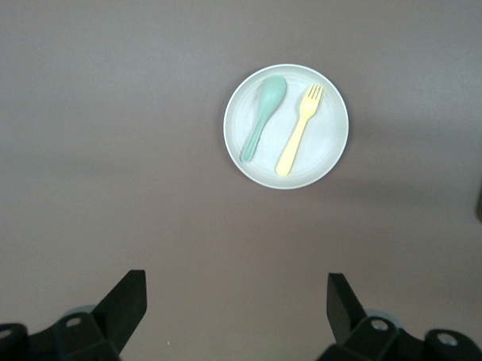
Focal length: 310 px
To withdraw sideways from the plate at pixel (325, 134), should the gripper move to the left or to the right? left
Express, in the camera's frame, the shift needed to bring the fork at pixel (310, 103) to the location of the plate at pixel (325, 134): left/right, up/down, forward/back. 3.0 centimetres to the right; 4.6 centimetres down; 2.3 centimetres forward
